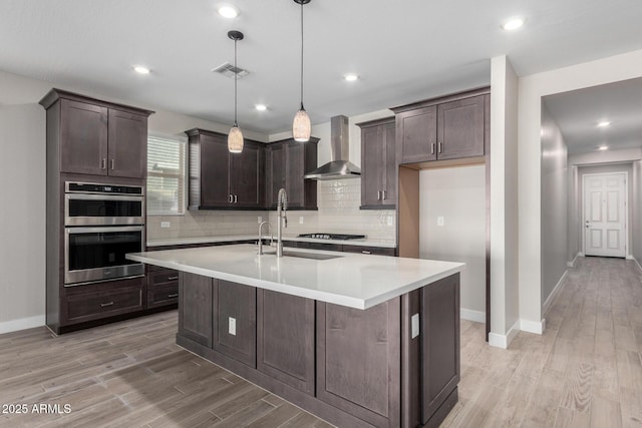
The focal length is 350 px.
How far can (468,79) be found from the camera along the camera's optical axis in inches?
150

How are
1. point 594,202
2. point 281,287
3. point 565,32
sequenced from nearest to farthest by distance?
1. point 281,287
2. point 565,32
3. point 594,202

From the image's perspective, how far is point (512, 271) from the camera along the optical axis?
352cm

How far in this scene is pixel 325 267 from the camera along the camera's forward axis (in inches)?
88.4

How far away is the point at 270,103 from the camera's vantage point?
465 cm

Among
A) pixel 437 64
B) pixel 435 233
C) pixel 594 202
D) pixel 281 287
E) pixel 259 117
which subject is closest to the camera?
pixel 281 287

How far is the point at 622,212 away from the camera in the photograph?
8797mm

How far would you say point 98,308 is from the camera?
378 centimetres

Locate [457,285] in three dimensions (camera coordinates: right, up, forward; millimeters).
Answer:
(907, -472, 2328)

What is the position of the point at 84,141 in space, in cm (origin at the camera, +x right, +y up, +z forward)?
(-248, 76, 369)

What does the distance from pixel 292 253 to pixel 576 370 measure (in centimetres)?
244

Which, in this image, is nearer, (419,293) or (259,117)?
(419,293)

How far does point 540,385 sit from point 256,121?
483cm

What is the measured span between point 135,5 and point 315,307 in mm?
2378

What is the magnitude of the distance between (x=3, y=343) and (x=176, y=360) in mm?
1824

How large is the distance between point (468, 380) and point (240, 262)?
1877 mm

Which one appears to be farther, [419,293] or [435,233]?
[435,233]

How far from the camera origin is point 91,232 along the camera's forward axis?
3.70 meters

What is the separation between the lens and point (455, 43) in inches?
118

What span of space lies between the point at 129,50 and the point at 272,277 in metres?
2.60

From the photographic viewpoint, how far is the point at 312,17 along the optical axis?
259 cm

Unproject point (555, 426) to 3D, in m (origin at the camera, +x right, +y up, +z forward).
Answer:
(1.35, -1.22, 2.02)
